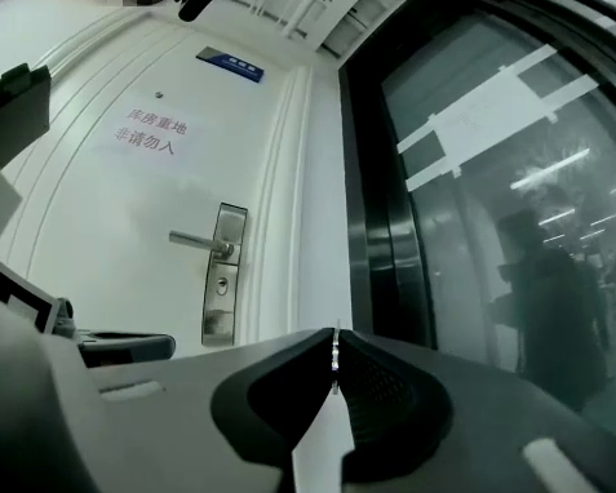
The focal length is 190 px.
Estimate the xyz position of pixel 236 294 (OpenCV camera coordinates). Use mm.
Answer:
(-160, 108, 431)

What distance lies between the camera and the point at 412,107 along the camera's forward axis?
1.912ft

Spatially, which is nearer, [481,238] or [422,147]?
[481,238]

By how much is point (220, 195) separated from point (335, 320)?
0.440 m

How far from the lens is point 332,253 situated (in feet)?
1.834

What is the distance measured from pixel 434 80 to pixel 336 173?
21.78 inches

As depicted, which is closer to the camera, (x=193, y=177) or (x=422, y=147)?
(x=193, y=177)

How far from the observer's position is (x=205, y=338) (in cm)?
38.1

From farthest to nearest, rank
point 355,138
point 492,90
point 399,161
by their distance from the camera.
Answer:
point 355,138 > point 399,161 > point 492,90

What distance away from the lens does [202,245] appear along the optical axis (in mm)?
378

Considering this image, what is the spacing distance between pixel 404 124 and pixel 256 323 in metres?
0.824

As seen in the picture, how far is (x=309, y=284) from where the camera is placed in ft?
1.612

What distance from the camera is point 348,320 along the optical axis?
1.703 ft

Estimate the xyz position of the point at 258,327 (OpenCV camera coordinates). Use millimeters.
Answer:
(-108, 173, 409)

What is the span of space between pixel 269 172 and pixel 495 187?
23.61 inches

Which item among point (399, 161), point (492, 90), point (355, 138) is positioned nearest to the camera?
point (492, 90)

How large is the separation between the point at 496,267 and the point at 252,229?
588 mm

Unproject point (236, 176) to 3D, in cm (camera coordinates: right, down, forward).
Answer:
(-20.1, -19.1, 51.8)

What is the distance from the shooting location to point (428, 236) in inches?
18.93

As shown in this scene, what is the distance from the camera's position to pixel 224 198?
1.599ft

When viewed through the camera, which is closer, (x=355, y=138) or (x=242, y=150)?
(x=242, y=150)

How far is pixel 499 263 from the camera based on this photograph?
0.302 meters

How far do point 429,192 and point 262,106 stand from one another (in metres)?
0.663
